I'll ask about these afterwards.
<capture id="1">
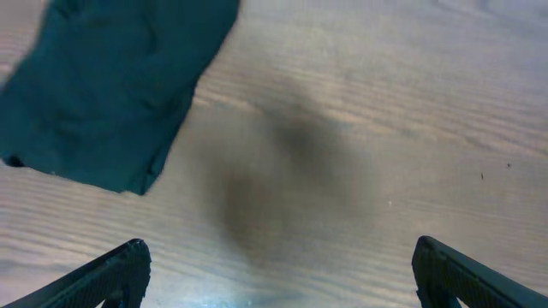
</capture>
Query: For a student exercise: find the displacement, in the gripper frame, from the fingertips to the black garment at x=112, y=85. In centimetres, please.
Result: 16.6 to the left / 1.1 up / 21.0 forward
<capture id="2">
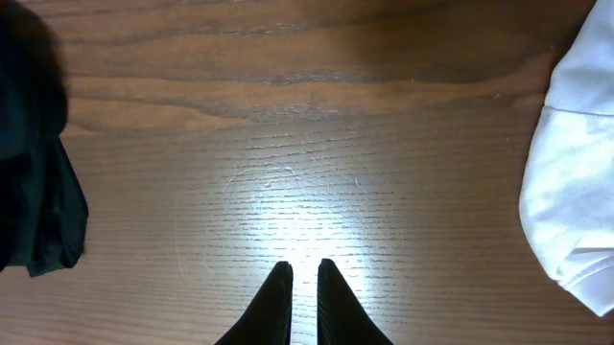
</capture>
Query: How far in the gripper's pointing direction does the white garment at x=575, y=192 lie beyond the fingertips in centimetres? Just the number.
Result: 6.2
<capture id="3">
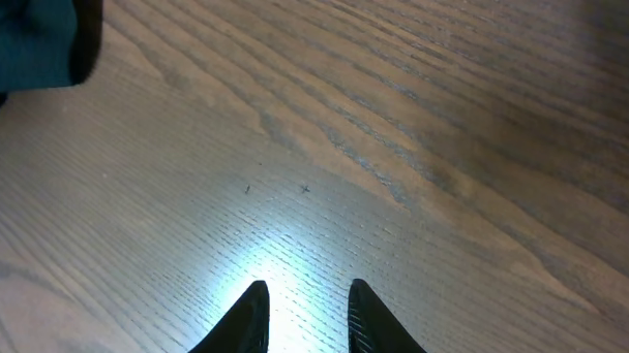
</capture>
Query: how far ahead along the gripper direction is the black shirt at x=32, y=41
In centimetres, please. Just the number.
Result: 19.5
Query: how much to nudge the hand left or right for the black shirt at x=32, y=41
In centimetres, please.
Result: 20.6 to the left
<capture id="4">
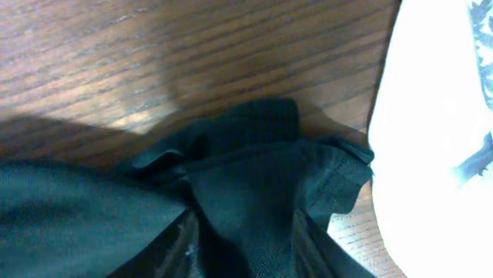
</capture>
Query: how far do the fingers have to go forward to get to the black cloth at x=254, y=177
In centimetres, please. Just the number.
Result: 1.6
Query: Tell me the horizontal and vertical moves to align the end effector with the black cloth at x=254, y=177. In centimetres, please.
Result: 0.4 to the right / 1.3 up
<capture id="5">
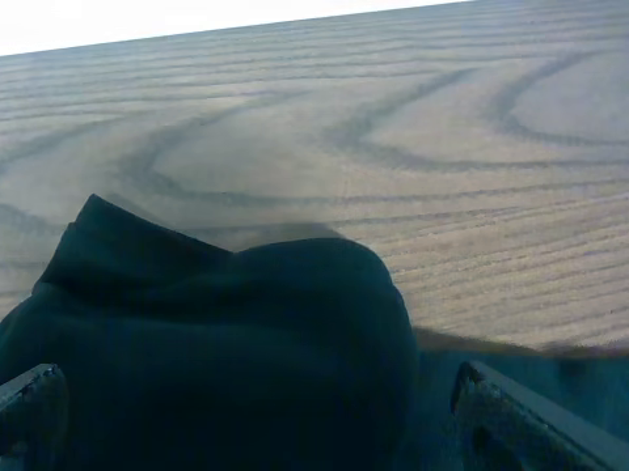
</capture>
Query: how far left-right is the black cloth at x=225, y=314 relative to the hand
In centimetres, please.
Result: 1.1 to the left
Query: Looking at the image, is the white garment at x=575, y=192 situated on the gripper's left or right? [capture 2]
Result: right
